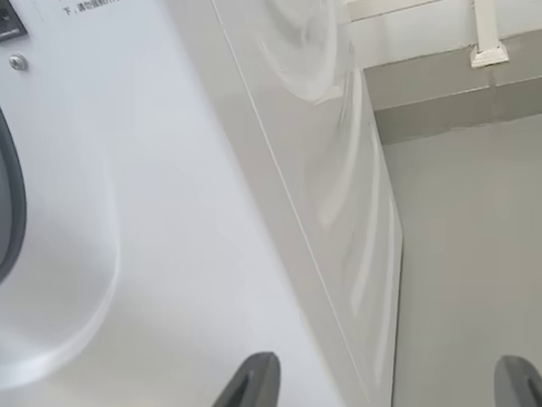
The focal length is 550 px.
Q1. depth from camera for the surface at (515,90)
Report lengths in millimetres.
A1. 974 millimetres

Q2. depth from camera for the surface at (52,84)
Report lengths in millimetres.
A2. 330 millimetres

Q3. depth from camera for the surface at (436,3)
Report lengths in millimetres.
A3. 1104 millimetres

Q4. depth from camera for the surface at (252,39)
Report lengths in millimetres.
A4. 358 millimetres

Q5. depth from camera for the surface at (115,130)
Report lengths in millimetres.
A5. 320 millimetres

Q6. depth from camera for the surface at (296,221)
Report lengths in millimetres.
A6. 379 millimetres

